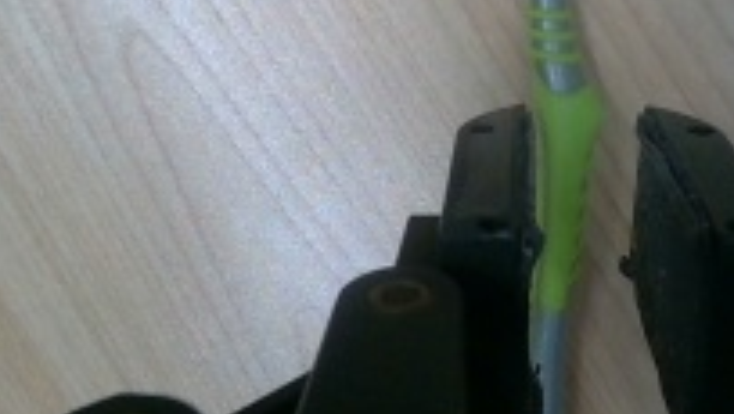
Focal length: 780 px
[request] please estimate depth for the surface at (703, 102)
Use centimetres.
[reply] 13.0 cm.
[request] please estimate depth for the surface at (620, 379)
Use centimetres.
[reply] 14.1 cm.
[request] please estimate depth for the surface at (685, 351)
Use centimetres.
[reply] 7.7 cm.
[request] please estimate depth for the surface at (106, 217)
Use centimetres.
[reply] 15.3 cm.
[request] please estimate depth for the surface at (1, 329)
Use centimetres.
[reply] 16.1 cm.
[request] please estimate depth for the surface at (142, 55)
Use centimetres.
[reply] 14.7 cm.
